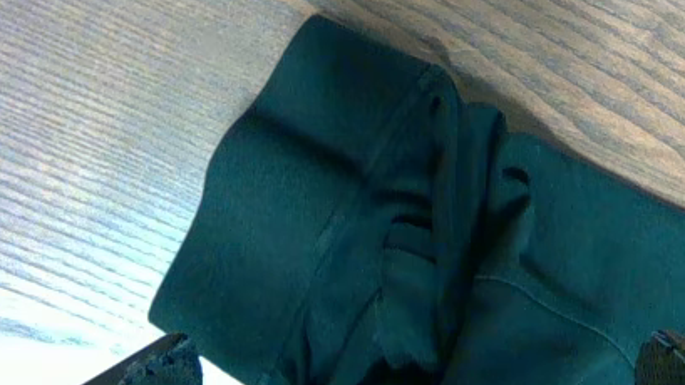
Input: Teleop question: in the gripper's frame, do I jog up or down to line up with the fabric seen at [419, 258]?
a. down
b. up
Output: a.
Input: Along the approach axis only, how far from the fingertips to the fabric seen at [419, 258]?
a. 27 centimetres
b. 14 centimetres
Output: b.
